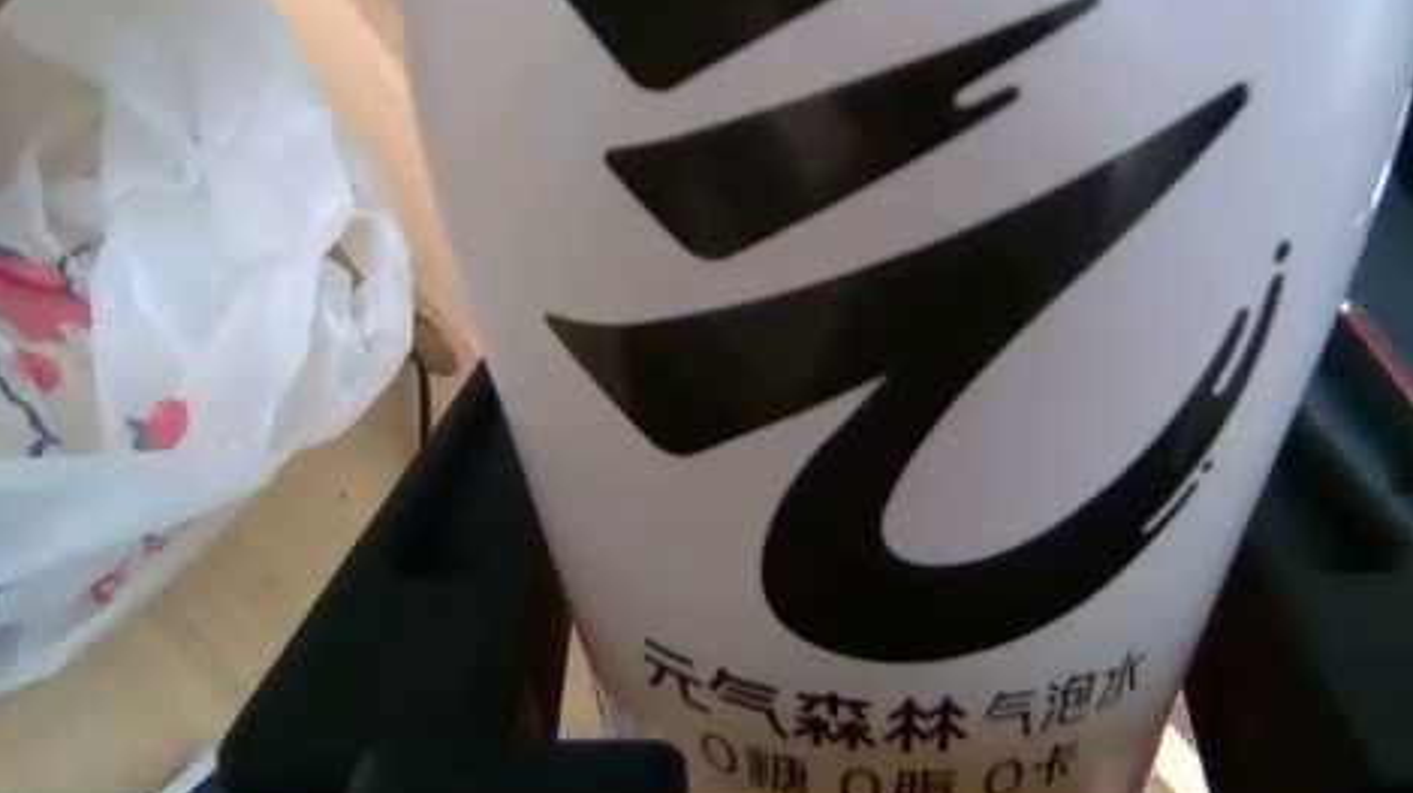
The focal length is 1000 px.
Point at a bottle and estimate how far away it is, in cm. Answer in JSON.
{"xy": [914, 58], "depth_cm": 5.1}
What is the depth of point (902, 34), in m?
0.050
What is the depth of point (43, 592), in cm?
22.4
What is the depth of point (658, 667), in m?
0.079
